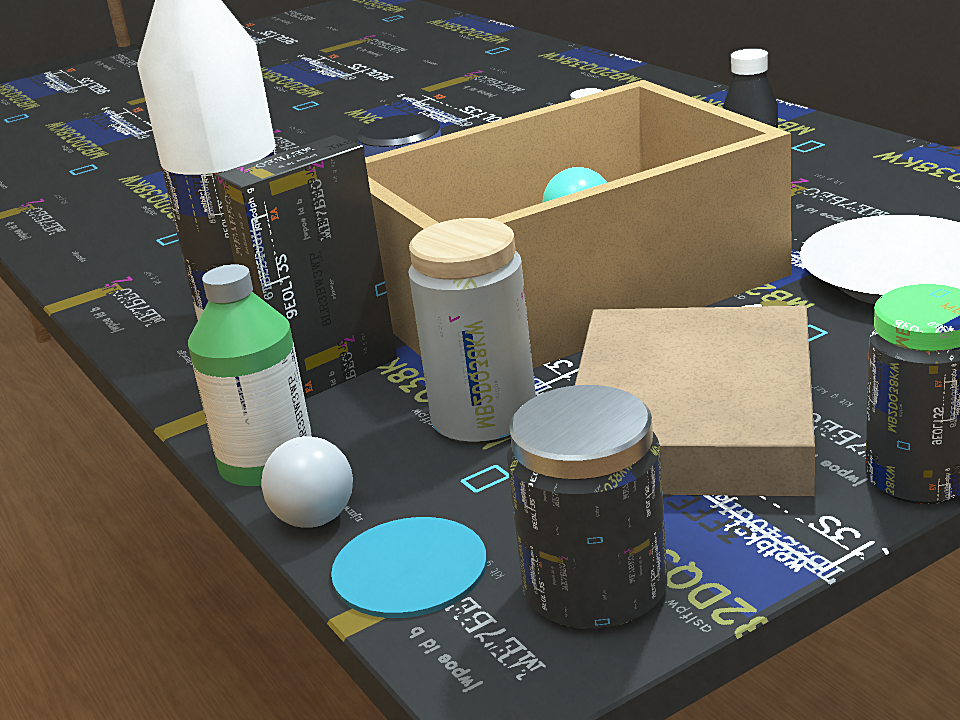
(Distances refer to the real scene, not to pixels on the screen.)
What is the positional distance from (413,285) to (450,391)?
0.247 feet

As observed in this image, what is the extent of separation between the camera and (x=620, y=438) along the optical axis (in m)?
0.686

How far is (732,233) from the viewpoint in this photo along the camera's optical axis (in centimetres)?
103.9

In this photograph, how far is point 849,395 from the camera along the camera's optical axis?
0.913 metres

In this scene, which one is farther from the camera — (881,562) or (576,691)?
(881,562)

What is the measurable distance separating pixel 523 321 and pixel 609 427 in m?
0.204

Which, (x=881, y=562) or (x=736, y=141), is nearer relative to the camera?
(x=881, y=562)

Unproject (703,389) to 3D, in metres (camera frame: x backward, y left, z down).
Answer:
(-0.869, -0.144, 0.019)

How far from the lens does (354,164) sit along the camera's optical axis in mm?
953

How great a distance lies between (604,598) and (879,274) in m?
0.469

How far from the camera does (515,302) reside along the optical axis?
0.873 m

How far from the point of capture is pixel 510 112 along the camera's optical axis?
5.038ft

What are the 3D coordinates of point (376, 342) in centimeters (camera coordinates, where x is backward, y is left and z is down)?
(-101.7, 7.8, -1.3)

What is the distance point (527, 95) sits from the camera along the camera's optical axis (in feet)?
5.199

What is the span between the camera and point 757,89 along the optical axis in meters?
1.126

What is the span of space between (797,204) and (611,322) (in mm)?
330

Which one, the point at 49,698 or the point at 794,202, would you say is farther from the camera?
the point at 49,698
